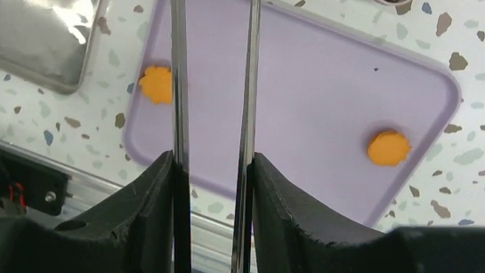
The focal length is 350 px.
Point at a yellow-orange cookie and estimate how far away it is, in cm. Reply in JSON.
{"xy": [389, 148], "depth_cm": 35.1}
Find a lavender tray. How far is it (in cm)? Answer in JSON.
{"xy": [333, 88], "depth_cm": 35.1}
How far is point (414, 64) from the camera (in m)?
0.330
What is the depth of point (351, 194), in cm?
39.7
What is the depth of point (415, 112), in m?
0.348
